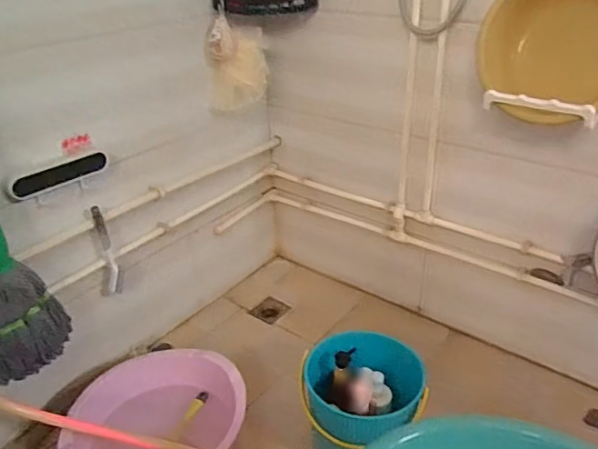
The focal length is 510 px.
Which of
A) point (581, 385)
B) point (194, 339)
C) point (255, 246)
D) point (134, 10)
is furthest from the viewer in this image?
point (255, 246)

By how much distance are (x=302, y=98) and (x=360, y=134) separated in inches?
8.77

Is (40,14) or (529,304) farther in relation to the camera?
(529,304)

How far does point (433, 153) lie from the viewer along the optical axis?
136.7cm

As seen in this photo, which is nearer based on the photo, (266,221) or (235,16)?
(235,16)

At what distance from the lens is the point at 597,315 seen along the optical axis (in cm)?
130.5

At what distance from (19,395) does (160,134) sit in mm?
716

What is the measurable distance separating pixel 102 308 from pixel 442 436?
3.202ft

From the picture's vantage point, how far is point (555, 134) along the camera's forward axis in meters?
1.18

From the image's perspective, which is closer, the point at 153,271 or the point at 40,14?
the point at 40,14

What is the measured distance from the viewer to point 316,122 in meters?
1.67

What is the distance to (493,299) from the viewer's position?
57.43 inches

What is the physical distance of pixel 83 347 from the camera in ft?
4.34

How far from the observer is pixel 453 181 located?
1.38m

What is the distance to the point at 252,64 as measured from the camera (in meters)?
1.46

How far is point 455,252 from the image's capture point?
1.46 m

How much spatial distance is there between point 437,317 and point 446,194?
1.462 feet

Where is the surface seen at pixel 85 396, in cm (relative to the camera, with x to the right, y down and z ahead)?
(-49.6, 40.1, 119.6)

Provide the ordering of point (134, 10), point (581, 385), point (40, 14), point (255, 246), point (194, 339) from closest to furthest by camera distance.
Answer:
point (40, 14), point (134, 10), point (581, 385), point (194, 339), point (255, 246)

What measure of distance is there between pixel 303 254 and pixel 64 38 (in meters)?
1.09

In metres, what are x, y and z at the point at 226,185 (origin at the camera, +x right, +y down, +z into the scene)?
(-0.224, -0.120, 1.594)

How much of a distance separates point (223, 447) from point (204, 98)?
35.82 inches

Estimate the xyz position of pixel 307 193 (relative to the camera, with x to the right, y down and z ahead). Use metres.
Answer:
(0.029, -0.106, 1.735)
